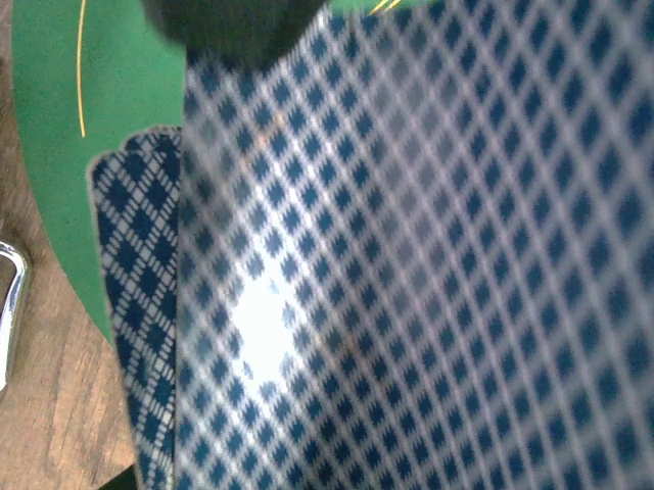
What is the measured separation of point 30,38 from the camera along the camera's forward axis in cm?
21.4

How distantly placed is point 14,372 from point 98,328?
66 millimetres

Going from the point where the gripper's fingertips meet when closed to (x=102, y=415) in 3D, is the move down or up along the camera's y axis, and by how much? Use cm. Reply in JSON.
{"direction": "down", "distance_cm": 7.1}

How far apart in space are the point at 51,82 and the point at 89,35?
3.4cm

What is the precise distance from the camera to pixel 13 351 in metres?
0.24

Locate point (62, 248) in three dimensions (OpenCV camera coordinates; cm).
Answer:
(-15.7, 0.0, 23.2)

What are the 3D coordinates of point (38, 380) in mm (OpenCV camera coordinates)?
(-184, 83, 248)

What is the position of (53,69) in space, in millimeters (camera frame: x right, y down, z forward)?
(-152, -98, 216)

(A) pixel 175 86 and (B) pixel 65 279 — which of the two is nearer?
(A) pixel 175 86

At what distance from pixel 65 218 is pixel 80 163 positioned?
33mm

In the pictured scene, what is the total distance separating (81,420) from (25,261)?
0.11 metres

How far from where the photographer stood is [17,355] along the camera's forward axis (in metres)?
0.25

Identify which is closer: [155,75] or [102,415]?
[155,75]

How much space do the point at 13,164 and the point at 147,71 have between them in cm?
9.7

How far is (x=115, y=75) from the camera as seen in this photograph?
0.21 meters

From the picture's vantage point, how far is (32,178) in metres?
0.23

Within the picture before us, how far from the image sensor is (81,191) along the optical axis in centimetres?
22.6

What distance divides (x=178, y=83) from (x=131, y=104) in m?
0.03

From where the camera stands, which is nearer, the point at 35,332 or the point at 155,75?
the point at 155,75

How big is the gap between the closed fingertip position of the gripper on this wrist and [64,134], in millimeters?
219

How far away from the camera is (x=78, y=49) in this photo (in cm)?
21.3

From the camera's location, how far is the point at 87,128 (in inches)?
8.67

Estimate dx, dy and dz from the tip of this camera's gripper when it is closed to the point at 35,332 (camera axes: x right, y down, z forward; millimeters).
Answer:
(-183, 17, 148)

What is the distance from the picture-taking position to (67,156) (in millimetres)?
223
